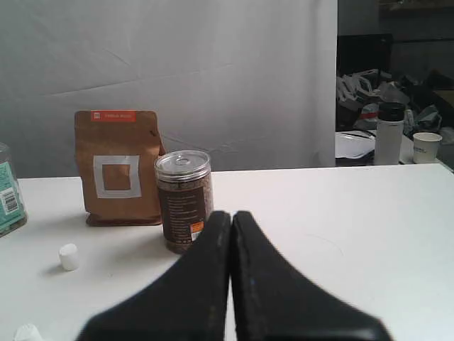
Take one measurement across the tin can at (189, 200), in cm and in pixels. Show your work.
True span ≈ 7.1 cm
Endpoints: (160, 204), (212, 197)
Apparent span = sqrt((212 - 160)^2 + (204 - 197)^2) = 52 px
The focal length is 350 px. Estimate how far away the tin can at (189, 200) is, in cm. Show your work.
Depth = focal length * true span / apparent span = 350 * 7.1 / 52 = 47.8 cm
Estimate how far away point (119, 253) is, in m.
0.491
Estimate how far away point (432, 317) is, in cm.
36.3
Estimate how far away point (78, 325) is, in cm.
37.5
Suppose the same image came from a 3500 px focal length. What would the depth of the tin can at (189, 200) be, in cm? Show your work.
Depth = focal length * true span / apparent span = 3500 * 7.1 / 52 = 477.9 cm
